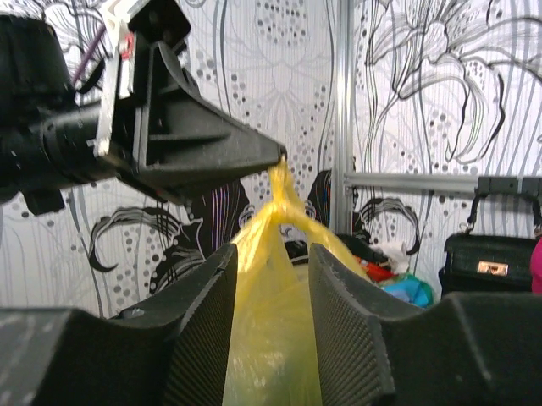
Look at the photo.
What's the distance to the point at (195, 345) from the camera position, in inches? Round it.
It's about 3 in away.
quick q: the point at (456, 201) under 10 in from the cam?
No.
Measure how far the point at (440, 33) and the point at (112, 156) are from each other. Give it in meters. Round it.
Roughly 0.69 m.
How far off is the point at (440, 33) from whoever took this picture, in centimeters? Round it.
The point at (440, 33) sits about 64 cm away.
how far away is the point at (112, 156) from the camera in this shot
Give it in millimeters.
Depth: 194 mm.
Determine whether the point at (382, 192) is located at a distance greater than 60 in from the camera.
No.
